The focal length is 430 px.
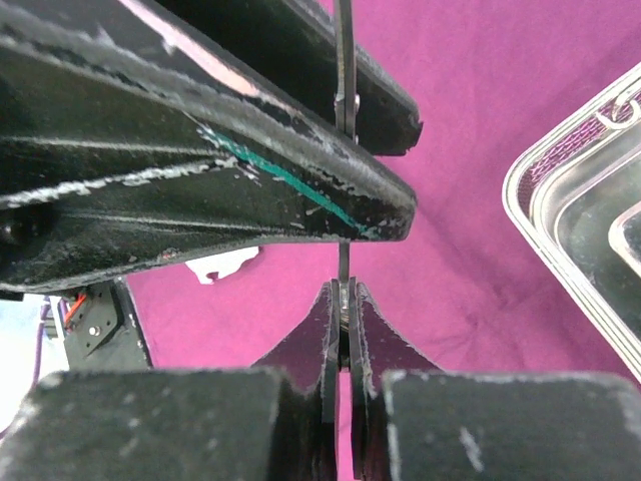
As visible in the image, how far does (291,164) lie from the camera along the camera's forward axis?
6.8 centimetres

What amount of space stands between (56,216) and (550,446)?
3.58 inches

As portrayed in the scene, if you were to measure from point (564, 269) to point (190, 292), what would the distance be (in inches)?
13.54

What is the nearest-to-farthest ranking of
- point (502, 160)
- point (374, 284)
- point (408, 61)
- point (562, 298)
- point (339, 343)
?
point (339, 343), point (562, 298), point (502, 160), point (374, 284), point (408, 61)

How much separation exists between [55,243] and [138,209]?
1.8 centimetres

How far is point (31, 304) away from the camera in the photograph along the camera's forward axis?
23.64 inches

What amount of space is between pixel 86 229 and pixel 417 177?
10.74 inches

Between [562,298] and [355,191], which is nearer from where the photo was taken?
[355,191]

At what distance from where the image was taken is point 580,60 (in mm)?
280

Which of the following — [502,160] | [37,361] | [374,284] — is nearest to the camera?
[502,160]

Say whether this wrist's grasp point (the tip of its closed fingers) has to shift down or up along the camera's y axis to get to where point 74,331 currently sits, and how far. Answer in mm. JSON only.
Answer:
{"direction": "down", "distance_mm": 89}

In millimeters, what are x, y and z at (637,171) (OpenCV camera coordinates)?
(188, -41, 242)

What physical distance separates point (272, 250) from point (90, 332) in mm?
260

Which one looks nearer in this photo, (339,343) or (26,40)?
(26,40)

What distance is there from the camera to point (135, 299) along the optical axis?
1.587ft

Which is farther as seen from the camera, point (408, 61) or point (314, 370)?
point (408, 61)

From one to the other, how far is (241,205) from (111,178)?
0.021 metres

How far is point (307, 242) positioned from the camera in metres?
0.090

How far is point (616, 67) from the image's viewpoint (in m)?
0.266

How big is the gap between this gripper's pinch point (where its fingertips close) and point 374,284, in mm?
182

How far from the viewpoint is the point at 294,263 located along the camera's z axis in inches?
14.78

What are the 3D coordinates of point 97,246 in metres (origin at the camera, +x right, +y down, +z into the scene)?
(-0.043, 0.001, 0.087)

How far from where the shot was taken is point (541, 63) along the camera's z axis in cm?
29.4

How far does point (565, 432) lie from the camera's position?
1.17 inches

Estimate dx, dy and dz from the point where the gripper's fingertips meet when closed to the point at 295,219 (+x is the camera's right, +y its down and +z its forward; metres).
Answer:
(-0.013, -0.021, -0.067)

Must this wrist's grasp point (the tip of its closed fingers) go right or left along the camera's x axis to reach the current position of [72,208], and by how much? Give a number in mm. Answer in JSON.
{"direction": "left", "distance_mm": 57}

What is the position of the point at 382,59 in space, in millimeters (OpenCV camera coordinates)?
(54, -157, 372)
